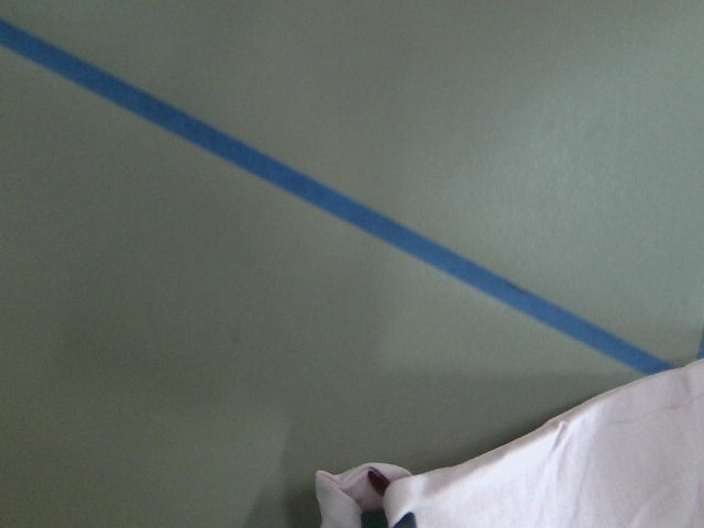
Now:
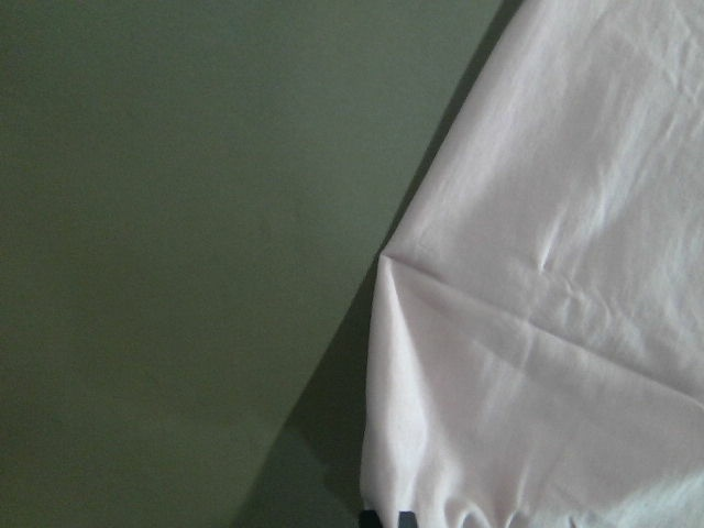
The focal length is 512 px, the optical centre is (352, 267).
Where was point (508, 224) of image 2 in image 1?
out of view
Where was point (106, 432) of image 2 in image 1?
out of view
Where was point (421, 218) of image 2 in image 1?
out of view
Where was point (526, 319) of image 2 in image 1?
out of view
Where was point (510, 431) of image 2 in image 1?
out of view
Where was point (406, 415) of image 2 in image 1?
out of view
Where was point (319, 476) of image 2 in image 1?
out of view
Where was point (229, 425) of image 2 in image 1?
out of view
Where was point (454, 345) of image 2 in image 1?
out of view
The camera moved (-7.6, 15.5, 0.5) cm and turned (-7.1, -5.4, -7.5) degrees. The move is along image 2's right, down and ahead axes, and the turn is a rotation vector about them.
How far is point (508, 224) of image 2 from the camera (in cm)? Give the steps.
Match in image 1: out of view, so can't triangulate
Depth: about 19.6 cm
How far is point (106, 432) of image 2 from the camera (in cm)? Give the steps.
Match in image 1: out of view, so can't triangulate
Depth: about 18.2 cm
